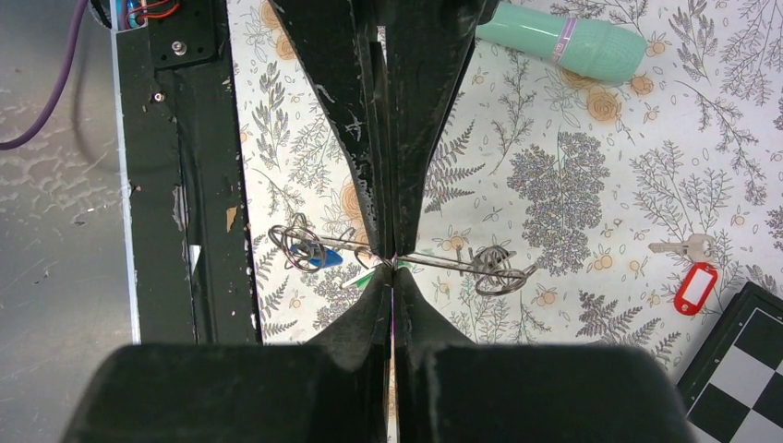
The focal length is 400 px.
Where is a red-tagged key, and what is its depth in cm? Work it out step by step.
Location: (692, 295)
Endpoints: (681, 313), (709, 265)
Apparent span = √((709 - 681)² + (313 - 265)²) = 56 px
True span ≈ 4.8 cm
Distance = focal length × true span / apparent span = 400 × 4.8 / 56 = 34.3 cm
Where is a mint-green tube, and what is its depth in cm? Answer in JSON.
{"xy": [602, 53], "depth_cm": 33.1}
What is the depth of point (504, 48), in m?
0.378
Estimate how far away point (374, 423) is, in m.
0.062
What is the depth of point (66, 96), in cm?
42.4
